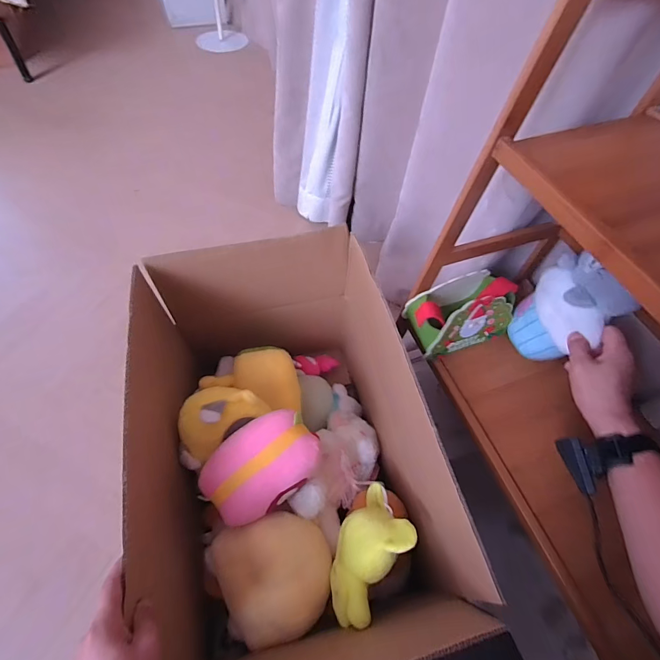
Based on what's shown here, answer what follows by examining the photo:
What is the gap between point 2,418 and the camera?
0.878 metres

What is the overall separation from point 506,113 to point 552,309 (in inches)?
11.72

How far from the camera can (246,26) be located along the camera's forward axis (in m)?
2.176

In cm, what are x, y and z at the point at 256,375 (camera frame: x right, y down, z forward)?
(-15.3, 9.5, 77.5)

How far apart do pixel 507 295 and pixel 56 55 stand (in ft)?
7.872

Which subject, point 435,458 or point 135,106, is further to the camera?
point 135,106

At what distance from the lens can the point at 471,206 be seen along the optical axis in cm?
49.2

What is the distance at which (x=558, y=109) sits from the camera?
0.450 metres

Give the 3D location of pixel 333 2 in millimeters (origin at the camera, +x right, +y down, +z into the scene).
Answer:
(8, -777, 887)

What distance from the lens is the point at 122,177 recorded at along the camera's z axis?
1790mm

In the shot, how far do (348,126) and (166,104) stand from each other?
1.479 metres

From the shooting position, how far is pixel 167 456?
1.999 feet

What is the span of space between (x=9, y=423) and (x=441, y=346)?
99.3cm

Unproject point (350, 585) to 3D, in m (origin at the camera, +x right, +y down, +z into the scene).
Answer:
(0.030, 0.369, 0.541)

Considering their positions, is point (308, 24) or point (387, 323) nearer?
point (387, 323)

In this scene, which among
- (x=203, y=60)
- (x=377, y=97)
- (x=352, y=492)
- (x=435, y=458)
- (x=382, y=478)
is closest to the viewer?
(x=435, y=458)

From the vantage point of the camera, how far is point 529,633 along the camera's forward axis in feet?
2.434

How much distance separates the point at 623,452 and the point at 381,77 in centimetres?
88.3

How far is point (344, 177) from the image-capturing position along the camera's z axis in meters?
1.108

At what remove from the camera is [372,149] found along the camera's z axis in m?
1.033

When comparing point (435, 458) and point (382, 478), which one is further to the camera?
point (382, 478)

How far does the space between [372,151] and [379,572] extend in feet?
3.224

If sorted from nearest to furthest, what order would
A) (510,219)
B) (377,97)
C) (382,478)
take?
1. (510,219)
2. (382,478)
3. (377,97)
